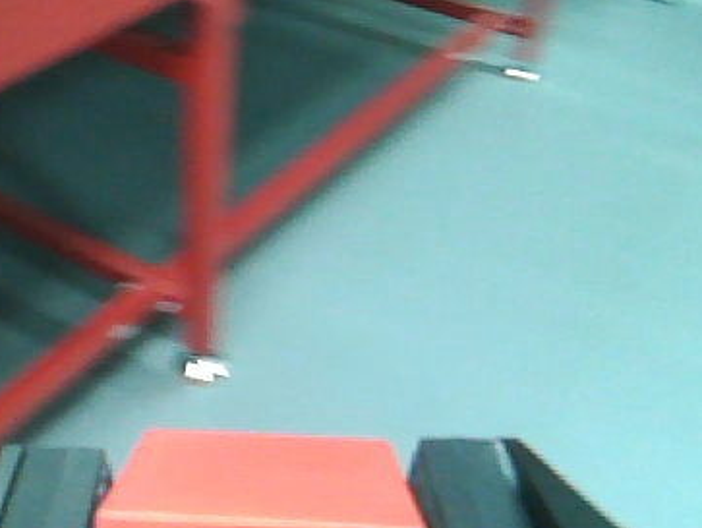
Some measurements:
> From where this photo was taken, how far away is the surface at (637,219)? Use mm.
2086 millimetres.
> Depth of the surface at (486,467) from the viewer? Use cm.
11.5 centimetres.
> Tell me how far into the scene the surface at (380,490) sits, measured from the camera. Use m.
0.114 metres.
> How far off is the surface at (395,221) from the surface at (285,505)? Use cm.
189.5 centimetres.
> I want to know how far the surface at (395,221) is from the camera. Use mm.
1996 millimetres.
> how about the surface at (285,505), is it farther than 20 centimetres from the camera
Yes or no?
No.
